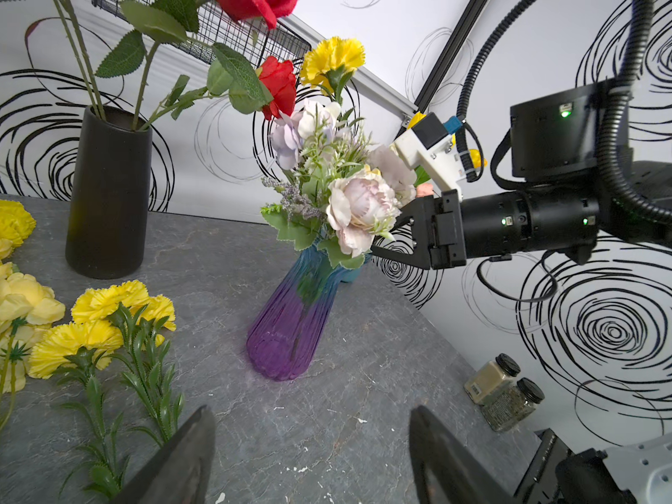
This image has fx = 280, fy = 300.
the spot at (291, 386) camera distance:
414 millimeters
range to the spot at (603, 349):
613 millimeters
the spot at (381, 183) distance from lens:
237 millimeters
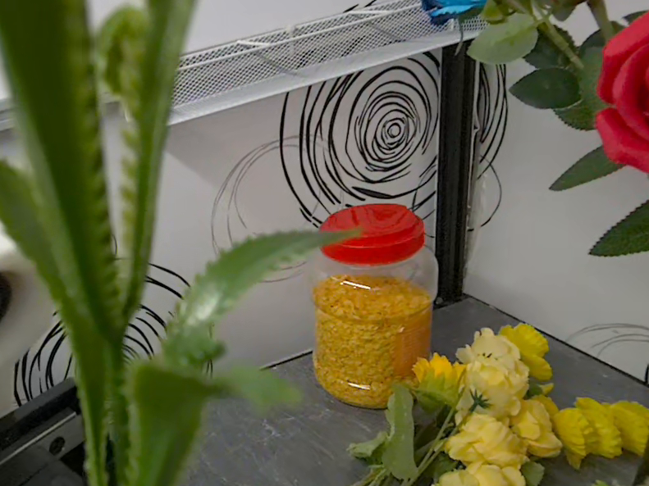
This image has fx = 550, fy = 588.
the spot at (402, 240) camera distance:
649 millimeters
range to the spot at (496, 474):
522 millimeters
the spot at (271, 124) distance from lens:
757 millimeters
